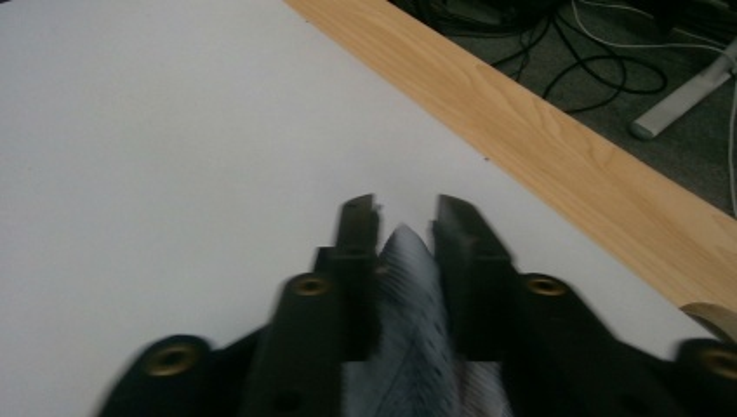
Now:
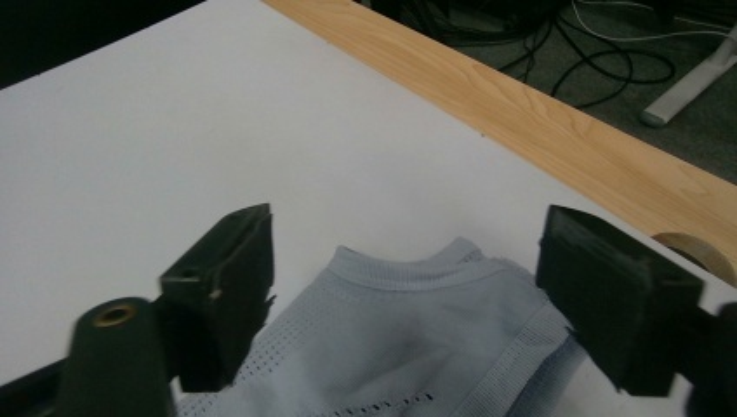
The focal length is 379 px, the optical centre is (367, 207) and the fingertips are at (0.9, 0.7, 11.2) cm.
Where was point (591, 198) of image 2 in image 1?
[611, 250]
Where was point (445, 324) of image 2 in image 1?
out of view
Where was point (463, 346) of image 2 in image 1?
out of view
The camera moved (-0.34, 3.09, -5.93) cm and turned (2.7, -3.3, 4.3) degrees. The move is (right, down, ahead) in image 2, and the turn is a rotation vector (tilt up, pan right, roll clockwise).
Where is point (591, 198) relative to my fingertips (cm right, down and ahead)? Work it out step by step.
Match in image 1: (611, 250)
Lens distortion: small
With the camera's turn undone = (611, 250) rotated by (-2.7, 3.3, -4.3) degrees = (648, 250)
Parallax in x = 648 - 591 = 57 px
Pixels from centre = 648 - 367 = 281 px
Depth = (focal length × move right - pixels from centre × move ahead) / parallax = (379 × (-0.34) - 281 × (-5.93)) / 57 = (-128.86 - (-1666.33)) / 57 = 1537.47 / 57 = 27.0 cm
Right of the camera ≈ 16.1 cm
Down from the camera ≈ -0.7 cm
Offset = (right, down, depth) - fingertips = (16.1, -0.7, 27.0) - (0.9, 0.7, 11.2) = (15.2, -1.4, 15.8) cm
Between the fingers? no
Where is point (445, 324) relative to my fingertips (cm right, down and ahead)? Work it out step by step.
Match in image 1: out of view, so can't triangulate
Depth ≈ 20.0 cm
Right of the camera = (x - centre x) × depth / focal length = (445 - 367) × 20.0 / 379 = 4.1 cm
Down from the camera = (y - centre y) × depth / focal length = (324 - 207) × 20.0 / 379 = 6.2 cm
Offset = (right, down, depth) - fingertips = (4.1, 6.2, 20.0) - (0.9, 0.7, 11.2) = (3.2, 5.5, 8.8) cm
Between the fingers? no
